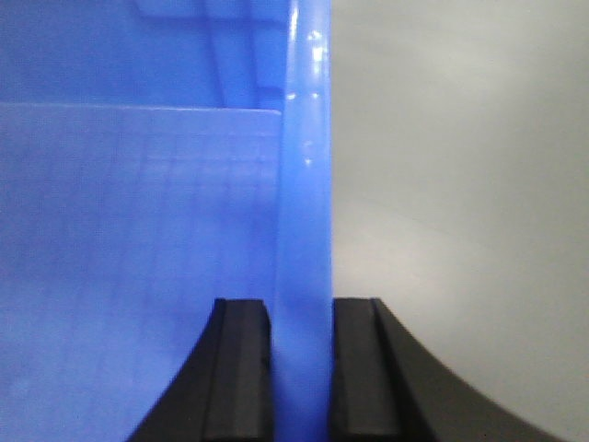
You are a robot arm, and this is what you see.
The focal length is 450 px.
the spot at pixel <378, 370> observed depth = 9cm
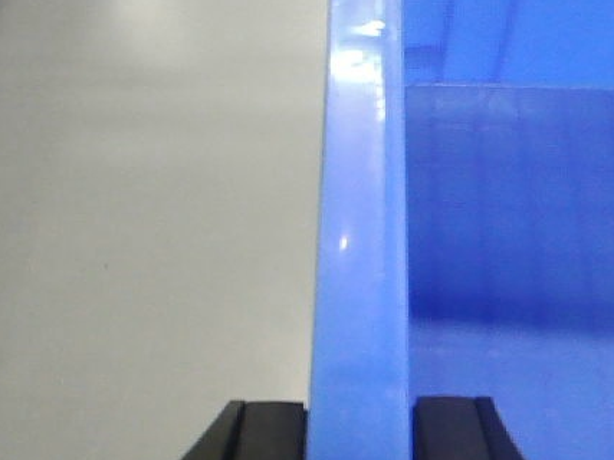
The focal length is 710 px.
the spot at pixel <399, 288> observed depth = 11cm
